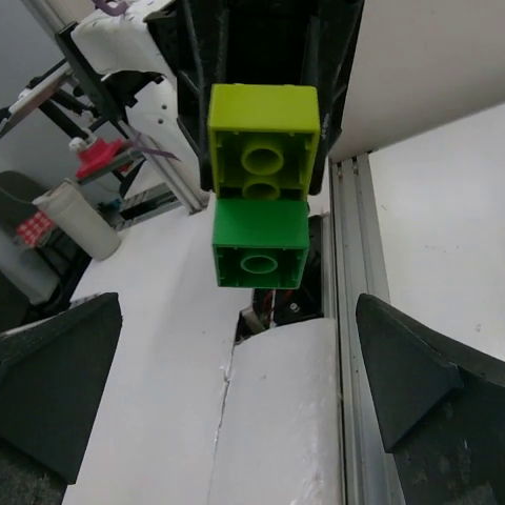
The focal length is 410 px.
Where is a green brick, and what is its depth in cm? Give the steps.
Position in the image: (263, 126)
Opposite edges: (262, 199), (265, 85)
Span in pixels = √((265 − 262)² + (199 − 85)²) = 114 px
Real span ≈ 3.6 cm
Distance from the camera = focal length × real span ÷ span in pixels = 410 × 3.6 ÷ 114 = 12.9 cm
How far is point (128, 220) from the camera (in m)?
1.068
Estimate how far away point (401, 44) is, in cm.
66.0
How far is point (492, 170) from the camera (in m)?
0.557
